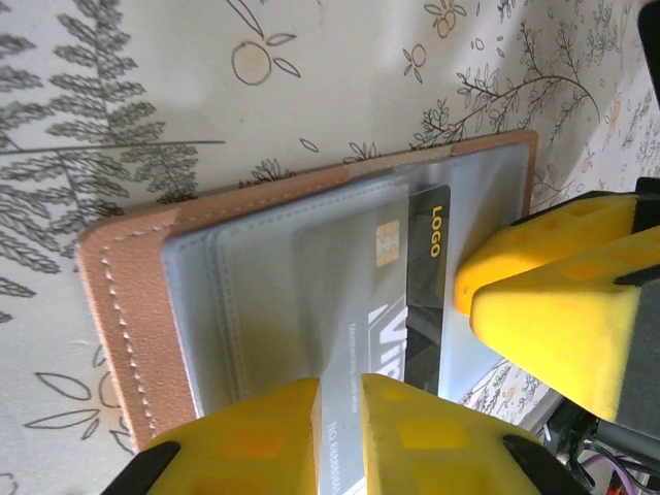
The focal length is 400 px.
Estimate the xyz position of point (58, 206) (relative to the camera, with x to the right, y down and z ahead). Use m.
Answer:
(-0.043, -0.007, 0.063)

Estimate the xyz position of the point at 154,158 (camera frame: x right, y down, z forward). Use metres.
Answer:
(-0.032, -0.016, 0.071)

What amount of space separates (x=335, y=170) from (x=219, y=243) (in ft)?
0.11

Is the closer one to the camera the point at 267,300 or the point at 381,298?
the point at 267,300

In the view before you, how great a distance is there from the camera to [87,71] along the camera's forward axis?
6.1 cm

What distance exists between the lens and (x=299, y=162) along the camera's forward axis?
0.09m

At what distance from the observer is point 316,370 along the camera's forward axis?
10.0cm

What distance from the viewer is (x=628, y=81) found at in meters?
0.23

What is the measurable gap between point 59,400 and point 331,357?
5.8 cm

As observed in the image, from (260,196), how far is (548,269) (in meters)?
0.08

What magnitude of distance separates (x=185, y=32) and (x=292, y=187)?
0.113 ft

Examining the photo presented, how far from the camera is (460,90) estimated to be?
0.411 ft

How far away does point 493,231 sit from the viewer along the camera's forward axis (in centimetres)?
14.8

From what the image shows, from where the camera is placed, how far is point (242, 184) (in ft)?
0.27

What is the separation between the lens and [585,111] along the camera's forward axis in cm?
19.9

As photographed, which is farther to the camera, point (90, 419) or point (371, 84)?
point (371, 84)

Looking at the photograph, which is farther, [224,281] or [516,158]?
[516,158]

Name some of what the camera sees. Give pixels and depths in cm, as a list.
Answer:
- dark credit card (427, 258): 12.0 cm
- open card holder (128, 298): 7.0 cm
